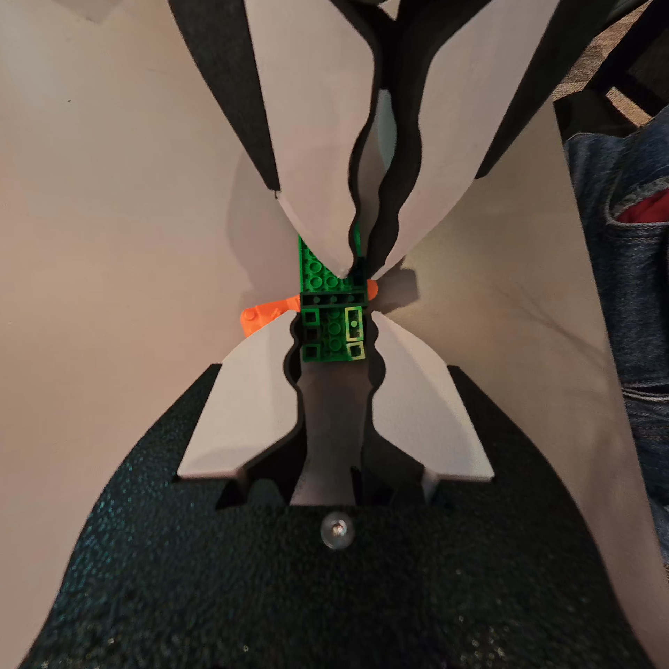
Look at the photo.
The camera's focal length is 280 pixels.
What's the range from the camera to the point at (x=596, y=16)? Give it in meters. The depth is 0.061 m.
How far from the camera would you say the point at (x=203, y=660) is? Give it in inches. Somewhere near 1.5 in.
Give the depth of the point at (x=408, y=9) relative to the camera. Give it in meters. The point at (x=408, y=9) sits about 0.071 m away.
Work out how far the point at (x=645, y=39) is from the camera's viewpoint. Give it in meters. Roughly 0.375 m from the viewpoint.
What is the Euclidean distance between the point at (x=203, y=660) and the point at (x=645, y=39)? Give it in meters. They're about 0.701 m apart.
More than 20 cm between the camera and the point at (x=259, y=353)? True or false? False
